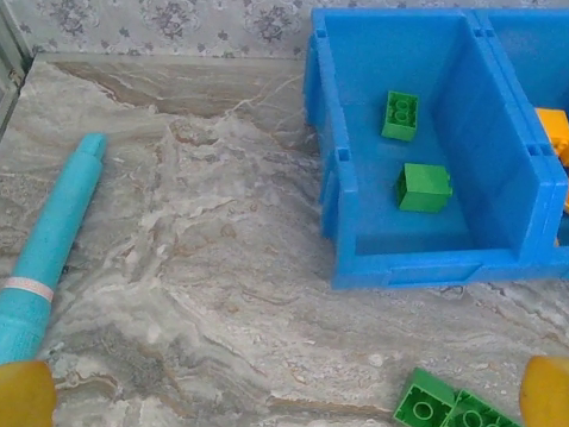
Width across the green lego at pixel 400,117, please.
3.3 centimetres

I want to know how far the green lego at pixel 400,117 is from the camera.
48.3 centimetres

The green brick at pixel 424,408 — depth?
33.5 centimetres

